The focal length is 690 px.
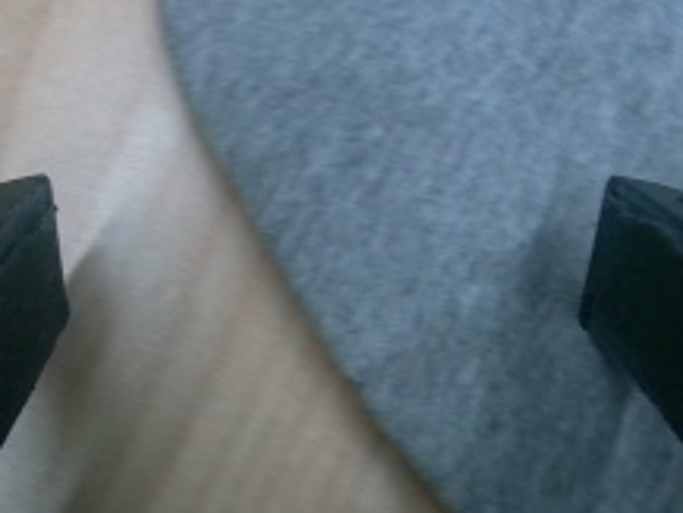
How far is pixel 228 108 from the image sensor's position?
111 millimetres

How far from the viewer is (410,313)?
10.4cm

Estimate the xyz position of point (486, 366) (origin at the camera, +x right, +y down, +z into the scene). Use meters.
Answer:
(0.021, 0.016, 0.103)

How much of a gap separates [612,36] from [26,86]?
10.2 centimetres

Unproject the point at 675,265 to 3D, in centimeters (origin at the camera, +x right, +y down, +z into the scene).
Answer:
(3.7, 0.1, 8.0)

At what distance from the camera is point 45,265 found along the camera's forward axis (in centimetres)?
8.4

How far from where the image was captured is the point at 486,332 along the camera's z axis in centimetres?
10.5

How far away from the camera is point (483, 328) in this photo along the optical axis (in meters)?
0.105

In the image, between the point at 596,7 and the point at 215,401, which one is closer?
the point at 215,401

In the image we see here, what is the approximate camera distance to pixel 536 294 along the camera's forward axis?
0.107m

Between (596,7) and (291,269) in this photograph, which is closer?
(291,269)

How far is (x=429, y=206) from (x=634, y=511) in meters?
0.052

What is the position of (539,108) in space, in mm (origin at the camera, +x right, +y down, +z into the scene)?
(33, -25, 118)

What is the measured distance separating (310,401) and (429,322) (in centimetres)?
2.1

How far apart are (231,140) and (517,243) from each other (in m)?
0.048

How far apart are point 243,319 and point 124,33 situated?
55 mm

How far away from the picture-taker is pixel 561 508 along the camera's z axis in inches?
3.86

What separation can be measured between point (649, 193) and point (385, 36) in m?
0.053

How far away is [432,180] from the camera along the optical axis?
111 millimetres

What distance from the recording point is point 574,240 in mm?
111
